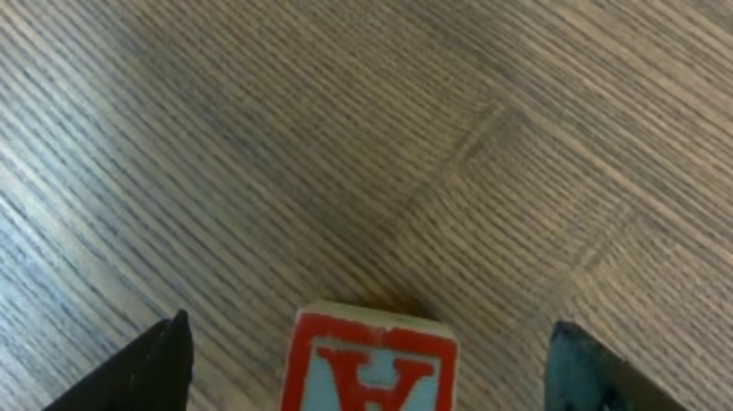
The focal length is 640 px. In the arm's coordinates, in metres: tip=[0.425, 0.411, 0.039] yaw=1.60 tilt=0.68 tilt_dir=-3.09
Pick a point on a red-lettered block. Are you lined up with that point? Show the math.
Red-lettered block: pixel (371, 406)
Going straight down, the gripper lands at: (368, 342)
Error right in the picture ≈ 0.001 m
Error up in the picture ≈ -0.011 m
Picture right, in the arm's axes = (cos(yaw), sin(yaw)) = (cos(1.60), sin(1.60)) = (-0.029, 1.000)
Picture up, in the arm's axes = (-sin(yaw), cos(yaw)) = (-1.000, -0.029)
Move = error right × picture right + error up × picture up = 0.001 × (-0.029, 1.000) + (-0.011) × (-1.000, -0.029) = (0.011, 0.001) m
Goal = tip + move = (0.425, 0.411) + (0.011, 0.001) = (0.436, 0.412) m
Length of the move = √(0.011² + 0.001²) = 0.011 m
Lined up (within 0.02 m)? 0.011 < 0.02, so yes
